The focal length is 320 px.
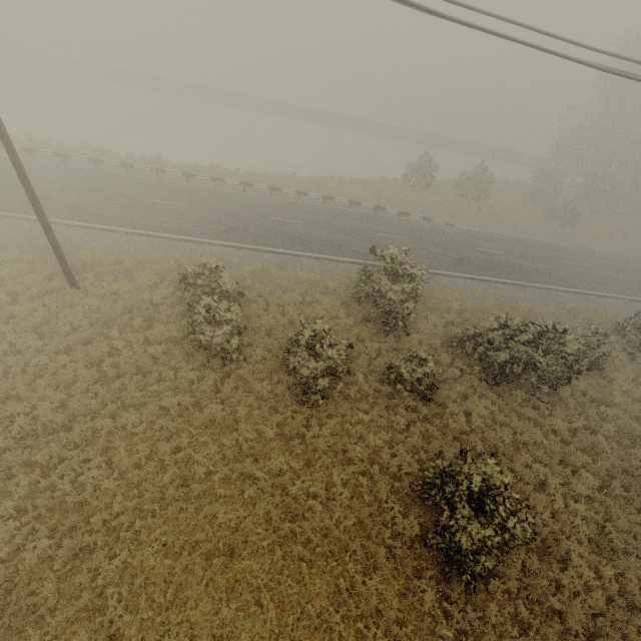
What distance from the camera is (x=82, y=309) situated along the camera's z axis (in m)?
12.8

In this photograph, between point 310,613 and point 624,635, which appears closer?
point 310,613

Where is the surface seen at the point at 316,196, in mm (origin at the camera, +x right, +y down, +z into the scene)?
(-260, -9190, 23812)

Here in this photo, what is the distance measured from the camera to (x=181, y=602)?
7.47 metres

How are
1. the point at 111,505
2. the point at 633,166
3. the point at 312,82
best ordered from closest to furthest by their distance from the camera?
1. the point at 111,505
2. the point at 633,166
3. the point at 312,82

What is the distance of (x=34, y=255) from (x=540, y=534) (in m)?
22.1

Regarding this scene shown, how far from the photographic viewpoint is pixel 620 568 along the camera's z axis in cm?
934

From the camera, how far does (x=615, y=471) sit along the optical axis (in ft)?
38.6

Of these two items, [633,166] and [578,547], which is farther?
[633,166]

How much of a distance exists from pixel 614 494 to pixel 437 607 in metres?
7.82

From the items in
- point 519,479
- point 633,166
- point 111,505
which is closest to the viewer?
point 111,505

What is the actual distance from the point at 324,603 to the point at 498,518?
186 inches

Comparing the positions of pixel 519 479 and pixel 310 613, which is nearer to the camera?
pixel 310 613

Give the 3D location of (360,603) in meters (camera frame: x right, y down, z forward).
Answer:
(0.99, 7.06, 8.00)

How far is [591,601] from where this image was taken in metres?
8.70

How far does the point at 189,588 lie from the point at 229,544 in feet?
4.00

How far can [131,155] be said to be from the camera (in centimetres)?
2466

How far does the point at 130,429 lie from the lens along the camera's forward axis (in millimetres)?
10070

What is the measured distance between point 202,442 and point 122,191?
1790cm

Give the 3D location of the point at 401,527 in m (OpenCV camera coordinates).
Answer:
(2.31, 5.91, 9.16)
